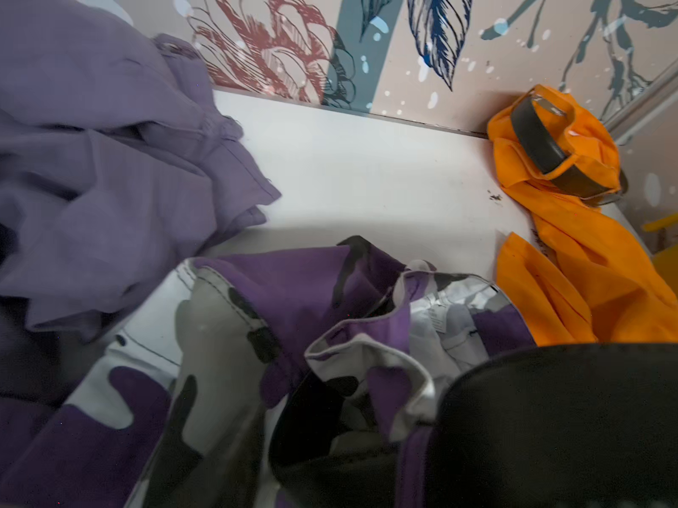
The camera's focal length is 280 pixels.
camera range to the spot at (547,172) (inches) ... 15.8
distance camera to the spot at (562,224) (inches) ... 16.3
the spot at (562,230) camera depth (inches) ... 16.2
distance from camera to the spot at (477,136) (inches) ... 21.1
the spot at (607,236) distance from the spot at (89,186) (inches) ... 23.9
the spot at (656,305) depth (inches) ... 12.5
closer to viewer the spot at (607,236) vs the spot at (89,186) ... spot at (89,186)
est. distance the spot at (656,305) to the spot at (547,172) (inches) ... 7.8
